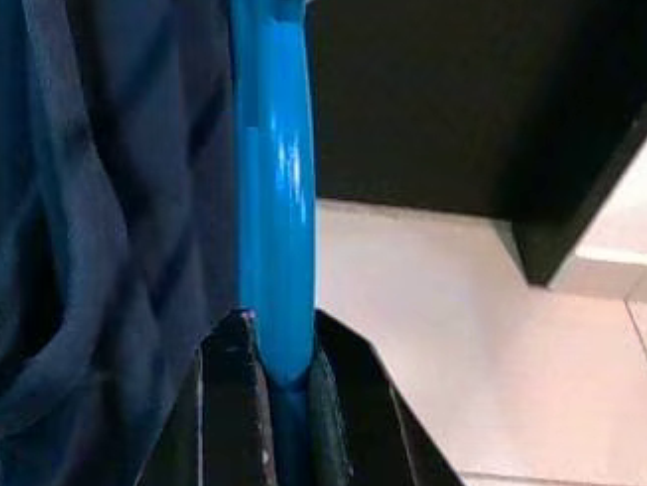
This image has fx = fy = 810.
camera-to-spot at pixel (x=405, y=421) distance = 81 mm
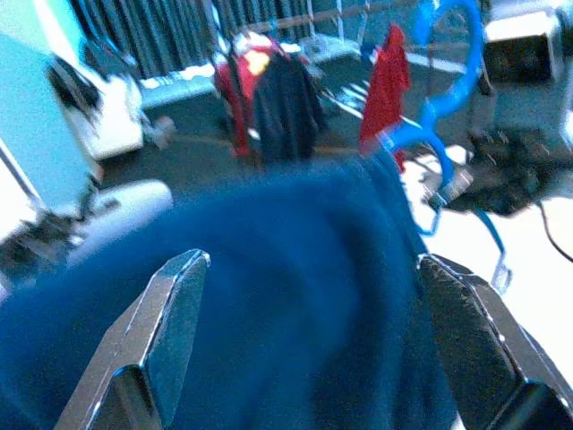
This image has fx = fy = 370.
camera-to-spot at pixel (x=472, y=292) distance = 82 mm
